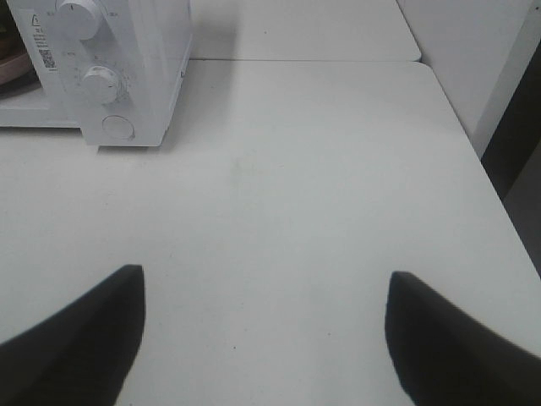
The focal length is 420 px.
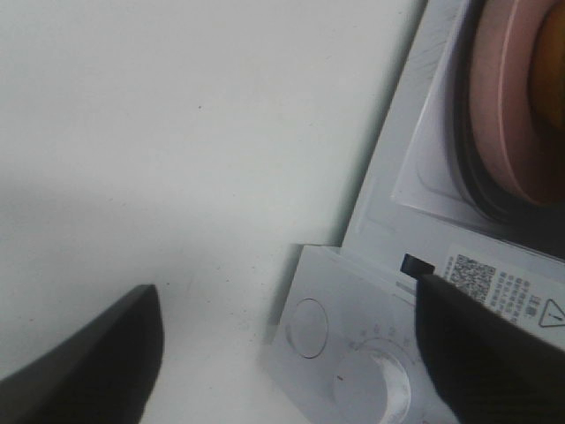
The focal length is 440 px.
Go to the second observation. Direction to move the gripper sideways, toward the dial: right.
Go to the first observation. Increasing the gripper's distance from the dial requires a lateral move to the right.
